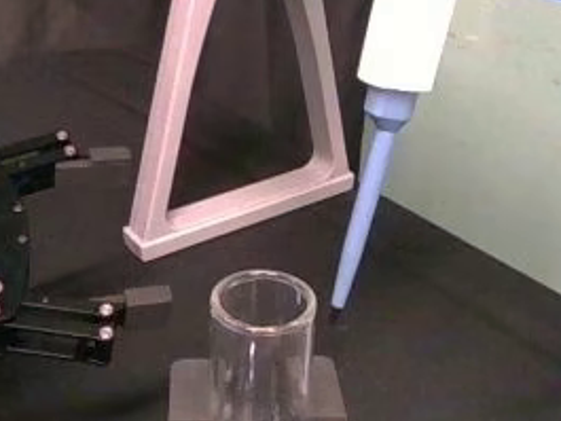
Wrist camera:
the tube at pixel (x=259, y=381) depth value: 5.8 in.
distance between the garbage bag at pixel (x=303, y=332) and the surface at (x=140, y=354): No garbage bag in this image.
